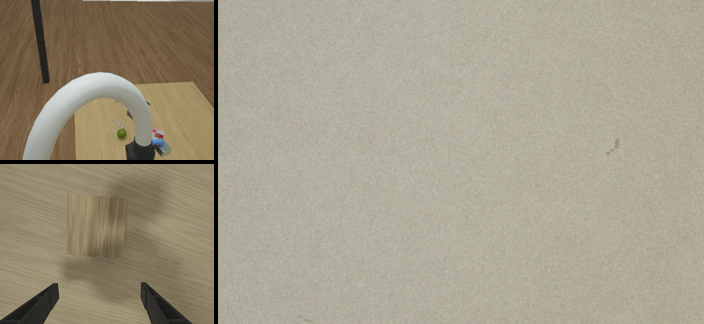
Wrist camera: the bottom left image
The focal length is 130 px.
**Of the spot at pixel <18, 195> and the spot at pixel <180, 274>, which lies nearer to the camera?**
spot at pixel <18, 195>

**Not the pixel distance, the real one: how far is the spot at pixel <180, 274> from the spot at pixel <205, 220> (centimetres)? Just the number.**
6.8

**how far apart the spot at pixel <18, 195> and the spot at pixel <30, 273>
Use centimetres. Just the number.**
8.6

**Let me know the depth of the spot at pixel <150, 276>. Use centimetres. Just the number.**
16.0

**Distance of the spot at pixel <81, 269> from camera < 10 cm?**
no

